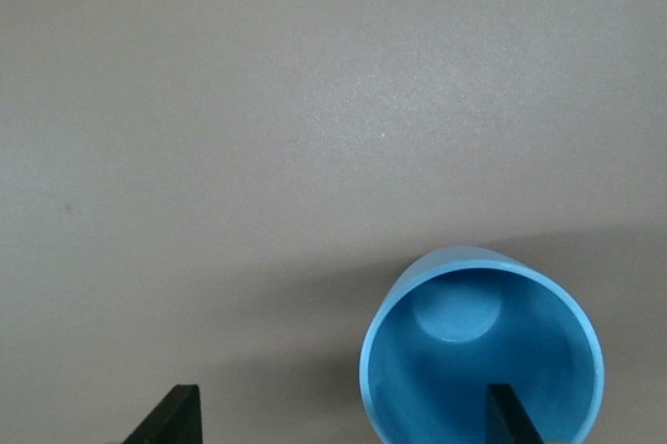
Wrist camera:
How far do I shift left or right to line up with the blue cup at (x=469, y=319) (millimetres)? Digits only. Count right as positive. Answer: 60
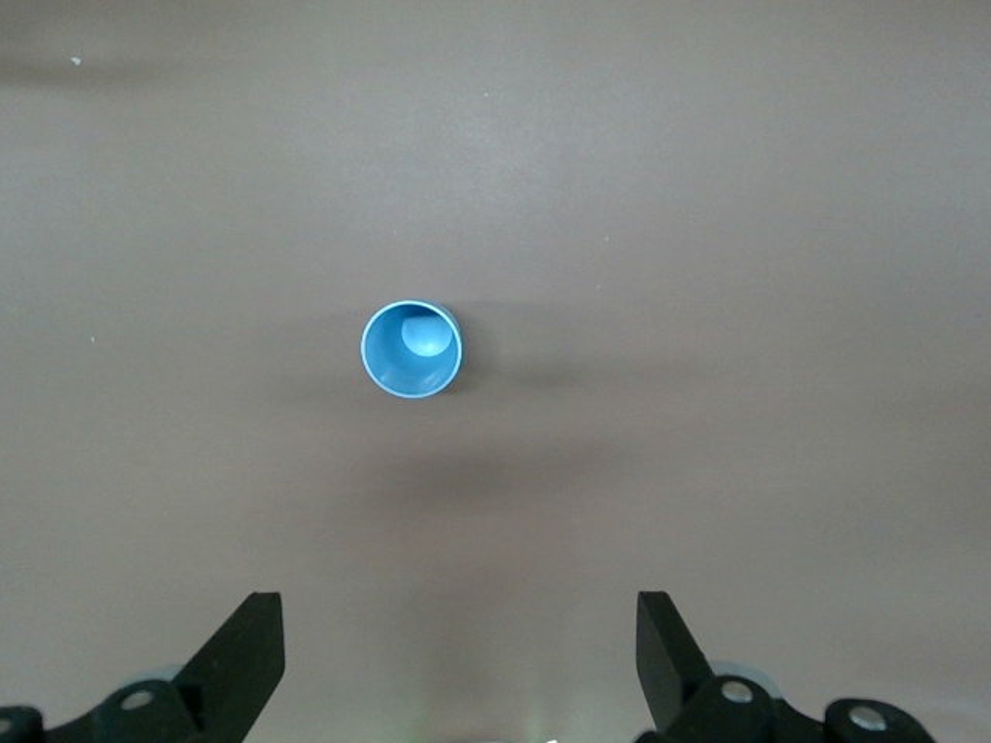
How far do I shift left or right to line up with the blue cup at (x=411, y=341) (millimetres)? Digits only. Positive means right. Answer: -75
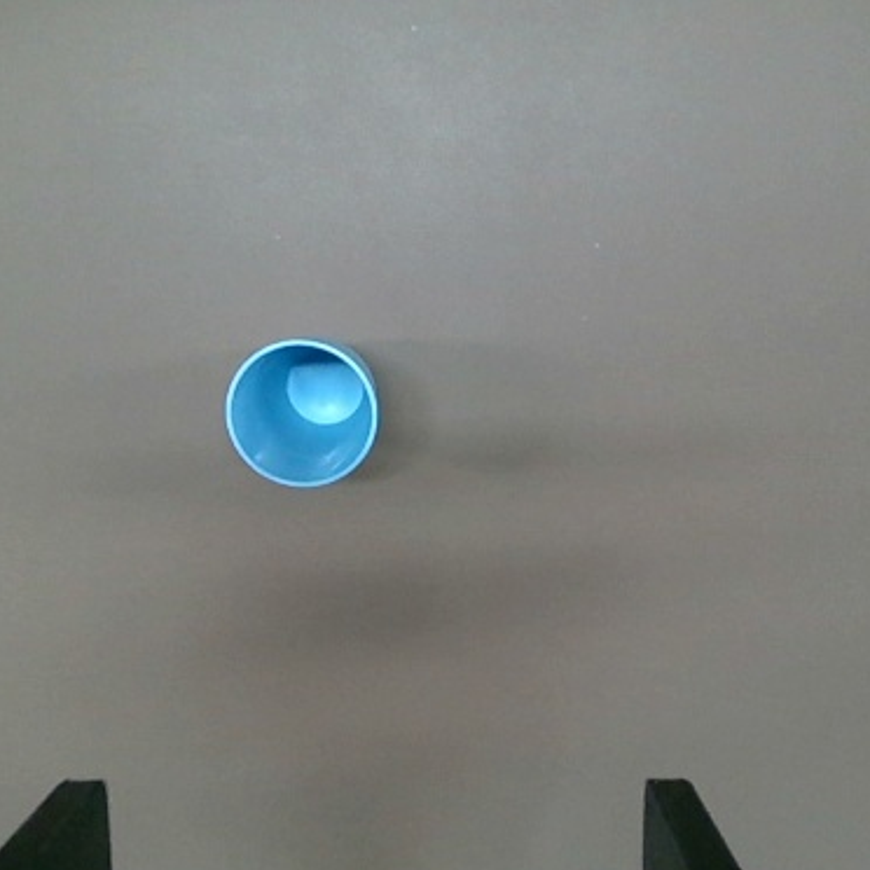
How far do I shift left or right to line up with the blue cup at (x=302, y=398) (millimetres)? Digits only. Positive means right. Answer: -75
